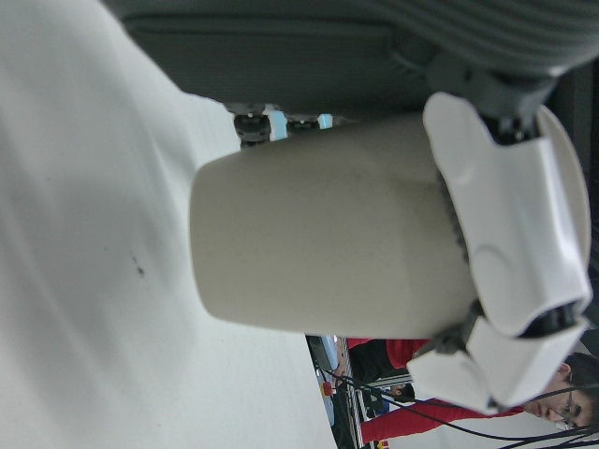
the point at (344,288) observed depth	10.9 cm
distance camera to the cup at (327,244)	10.9 cm
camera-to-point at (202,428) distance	22.1 cm
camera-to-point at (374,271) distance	10.5 cm
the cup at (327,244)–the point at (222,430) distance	18.4 cm
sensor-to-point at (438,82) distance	7.8 cm
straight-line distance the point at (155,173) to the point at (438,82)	18.1 cm
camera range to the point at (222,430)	24.5 cm
